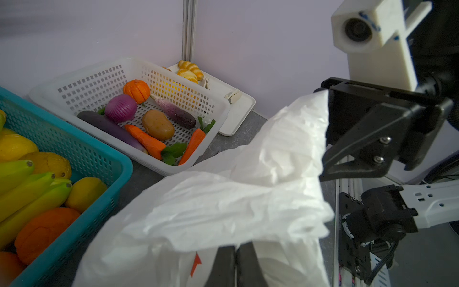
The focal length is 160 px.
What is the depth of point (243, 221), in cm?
7.3
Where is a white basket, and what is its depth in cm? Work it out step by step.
Position in the image: (83, 90)
Edges: (75, 71), (208, 145)
Apparent span = √((208 - 75)² + (145 - 71)²) = 152 px
Actual span ≈ 35.2 cm
Distance from the camera = focal length × actual span / apparent span = 160 × 35.2 / 152 = 37.1 cm
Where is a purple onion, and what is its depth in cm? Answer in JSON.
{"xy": [122, 106], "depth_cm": 39.7}
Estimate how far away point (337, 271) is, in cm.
35.0
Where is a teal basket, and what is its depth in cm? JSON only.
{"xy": [96, 160], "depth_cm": 29.2}
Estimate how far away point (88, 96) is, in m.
0.402
